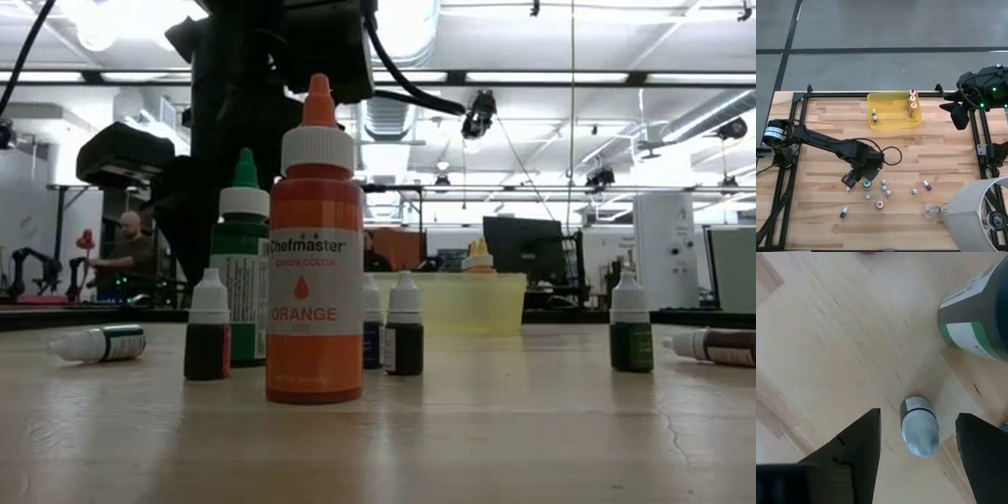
Please say distance from gripper finger tip until the small grey white-capped bottle at (918, 426). Tell me briefly.
7 millimetres in a straight line.
